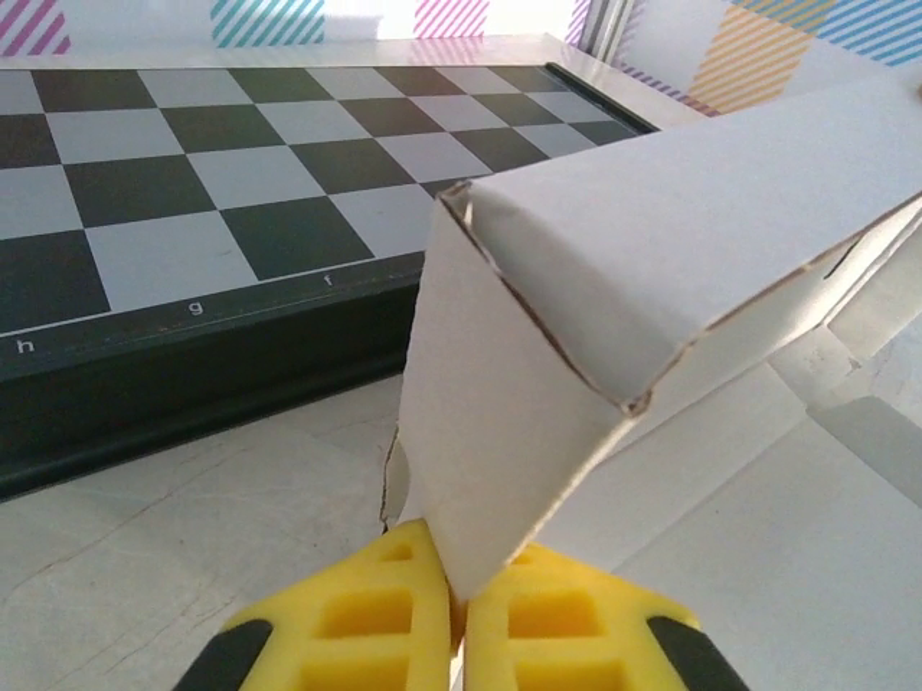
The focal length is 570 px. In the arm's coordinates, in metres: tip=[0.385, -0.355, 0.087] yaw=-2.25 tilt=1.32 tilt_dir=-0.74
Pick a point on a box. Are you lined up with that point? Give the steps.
Box: at (644, 305)
Going straight down, the gripper lands at: (457, 561)
Error right in the picture ≈ 0.003 m
Error up in the picture ≈ -0.010 m, ignoring height (the point only appears above the landing spot because of the viewpoint)
Picture right, in the arm's axes = (cos(yaw), sin(yaw)) = (cos(-2.25), sin(-2.25)) = (-0.628, -0.778)
Picture up, in the arm's axes = (-sin(yaw), cos(yaw)) = (0.778, -0.628)
Move = error right × picture right + error up × picture up = 0.003 × (-0.628, -0.778) + (-0.010) × (0.778, -0.628) = (-0.010, 0.004) m
New position = tip + move = (0.385, -0.355) + (-0.010, 0.004) = (0.375, -0.351) m
Distance to move = √((-0.010)² + 0.004²) = 0.011 m
Lined up (within 0.02 m)? 0.011 < 0.02, so yes
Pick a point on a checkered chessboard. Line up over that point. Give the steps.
Checkered chessboard: at (159, 186)
Going straight down, the gripper lands at: (457, 561)
Error right in the picture ≈ -0.099 m
Error up in the picture ≈ 0.135 m
Picture right, in the arm's axes = (cos(yaw), sin(yaw)) = (cos(-2.25), sin(-2.25)) = (-0.628, -0.778)
Picture up, in the arm's axes = (-sin(yaw), cos(yaw)) = (0.778, -0.628)
Move = error right × picture right + error up × picture up = -0.099 × (-0.628, -0.778) + 0.135 × (0.778, -0.628) = (0.167, -0.008) m
New position = tip + move = (0.385, -0.355) + (0.167, -0.008) = (0.552, -0.363) m
Distance to move = √(0.167² + (-0.008)²) = 0.167 m
Already lined up (within 0.02 m)? 0.167 ≥ 0.02, so no
